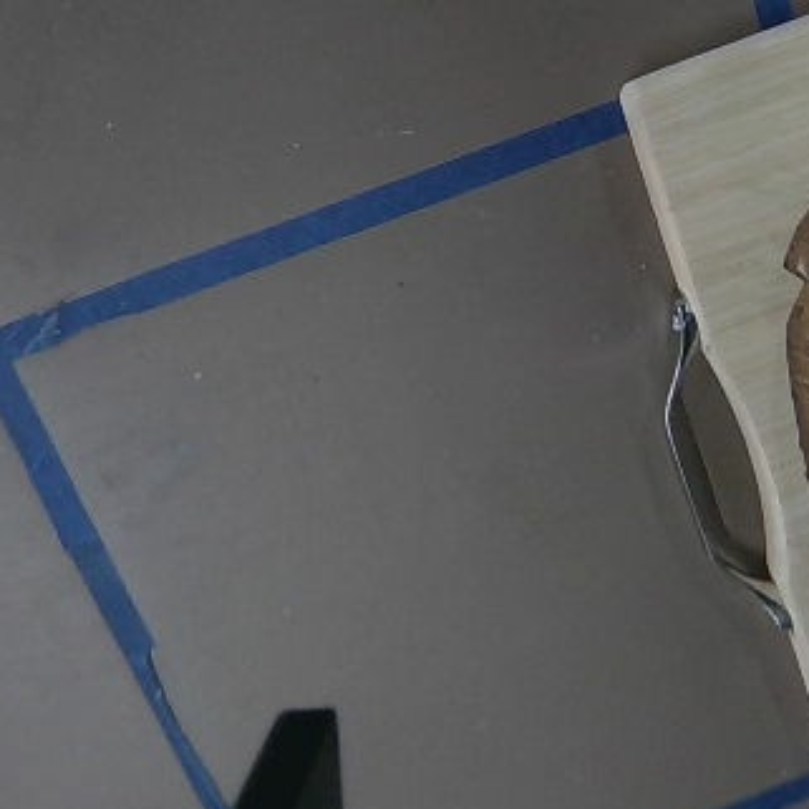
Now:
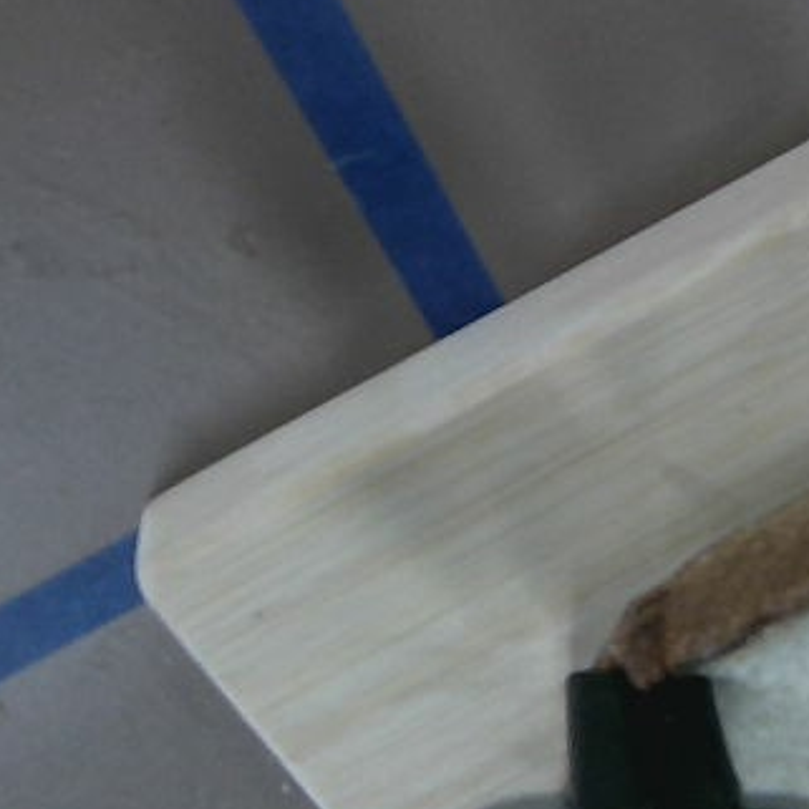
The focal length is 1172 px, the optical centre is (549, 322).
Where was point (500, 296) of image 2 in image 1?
[794, 13]
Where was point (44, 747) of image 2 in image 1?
[545, 205]
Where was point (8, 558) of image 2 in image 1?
[560, 97]
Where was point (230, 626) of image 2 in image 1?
[662, 128]
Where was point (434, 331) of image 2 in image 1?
[763, 25]
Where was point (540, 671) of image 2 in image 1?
[790, 192]
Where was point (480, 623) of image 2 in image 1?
[767, 156]
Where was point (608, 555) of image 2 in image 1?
out of view
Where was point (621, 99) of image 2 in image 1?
out of view
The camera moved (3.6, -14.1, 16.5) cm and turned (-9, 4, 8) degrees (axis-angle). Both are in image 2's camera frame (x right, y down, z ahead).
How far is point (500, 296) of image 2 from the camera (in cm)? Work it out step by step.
In image 1: (794, 13)
Lens distortion: small
With the camera's turn undone = (794, 13) rotated by (9, -4, -8) degrees = (661, -217)
Parallax in y = -217 - 296 = -513 px
Pixels from centre = -217 - 322 = -539 px
Depth = (focal length * move down - pixels from centre * move ahead) / parallax = (1172 * (-14.1) - (-539) * 16.5) / (-513) = (-16525.2 - (-8893.5)) / (-513) = -7631.7 / (-513) = 14.9 cm
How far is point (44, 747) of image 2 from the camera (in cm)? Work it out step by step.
In image 1: (545, 205)
Lens distortion: small
With the camera's turn undone = (545, 205) rotated by (9, -4, -8) degrees = (432, 22)
Parallax in y = 22 - 747 = -725 px
Pixels from centre = 22 - 322 = -300 px
Depth = (focal length * move down - pixels from centre * move ahead) / parallax = (1172 * (-14.1) - (-300) * 16.5) / (-725) = (-16525.2 - (-4950)) / (-725) = -11575.2 / (-725) = 16.0 cm
